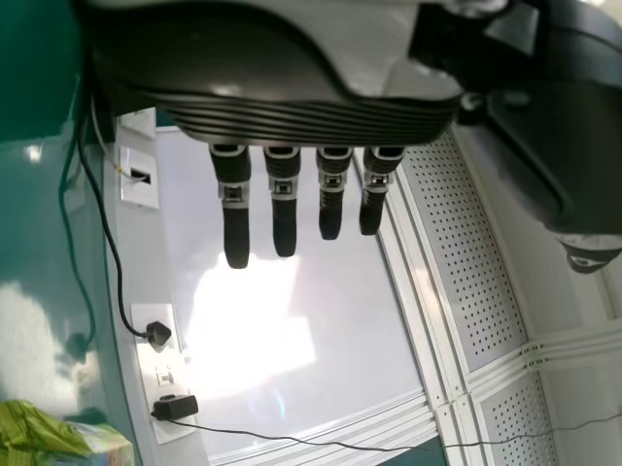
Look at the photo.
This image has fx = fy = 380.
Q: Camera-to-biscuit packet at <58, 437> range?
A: approximately 115 millimetres
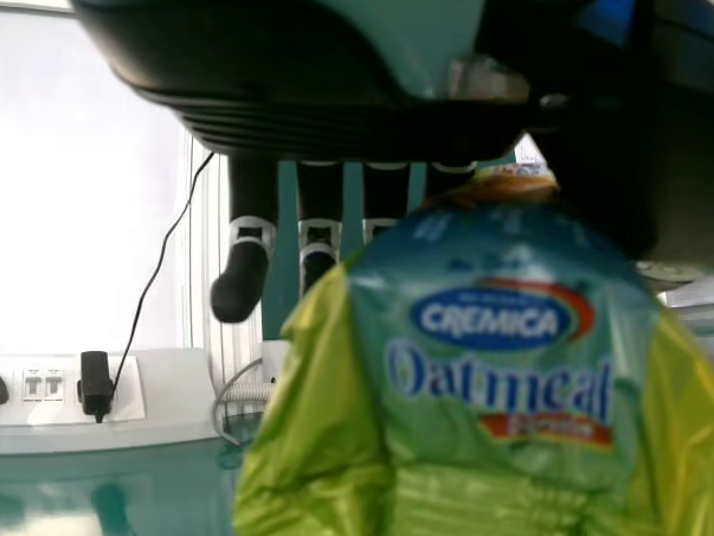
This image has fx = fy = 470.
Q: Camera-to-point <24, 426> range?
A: approximately 374 millimetres
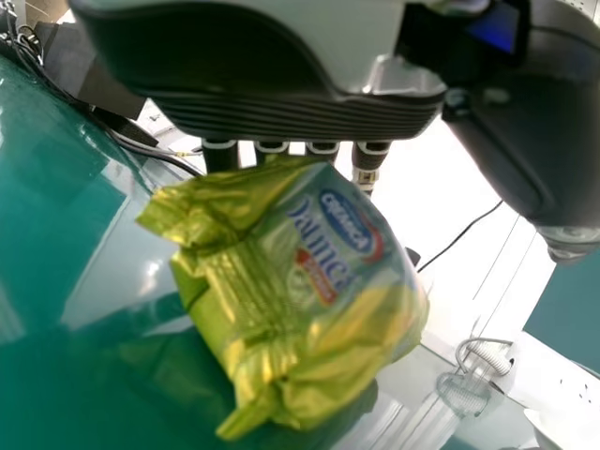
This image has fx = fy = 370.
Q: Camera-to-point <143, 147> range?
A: approximately 523 millimetres
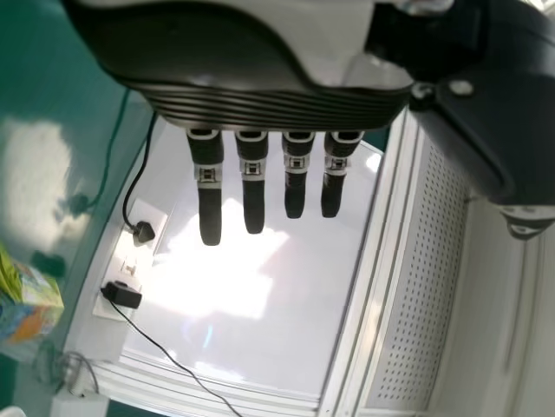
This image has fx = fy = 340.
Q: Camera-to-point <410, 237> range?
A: approximately 875 millimetres
